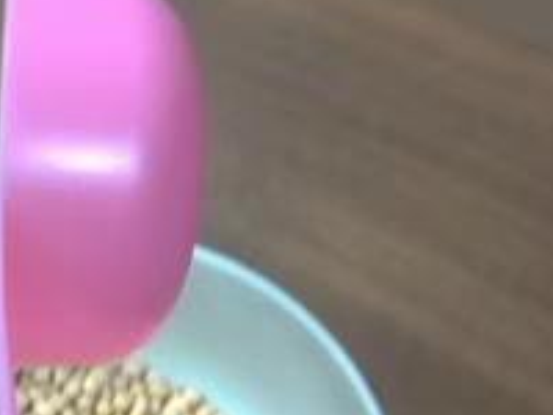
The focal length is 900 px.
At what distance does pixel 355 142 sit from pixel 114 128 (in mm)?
331

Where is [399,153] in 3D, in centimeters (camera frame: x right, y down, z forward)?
(5.3, -2.4, 44.2)

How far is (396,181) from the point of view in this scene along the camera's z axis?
1.412 ft

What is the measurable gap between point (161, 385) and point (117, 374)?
1.5cm

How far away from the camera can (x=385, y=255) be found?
0.404m

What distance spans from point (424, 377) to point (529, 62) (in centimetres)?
18.7

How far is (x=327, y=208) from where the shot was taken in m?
0.418

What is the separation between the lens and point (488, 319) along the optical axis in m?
0.387

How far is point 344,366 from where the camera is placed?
0.811 ft

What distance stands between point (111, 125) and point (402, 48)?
1.258ft

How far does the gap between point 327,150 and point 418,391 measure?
0.414ft

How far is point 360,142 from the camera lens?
444mm

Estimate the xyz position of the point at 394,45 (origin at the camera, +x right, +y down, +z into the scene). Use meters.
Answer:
(0.055, -0.081, 0.487)

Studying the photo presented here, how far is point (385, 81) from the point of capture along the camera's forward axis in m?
0.471

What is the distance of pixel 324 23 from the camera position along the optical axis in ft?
1.629

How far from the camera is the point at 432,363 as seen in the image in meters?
0.372

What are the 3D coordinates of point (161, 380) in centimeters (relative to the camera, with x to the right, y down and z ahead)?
(-3.8, 5.8, 29.8)
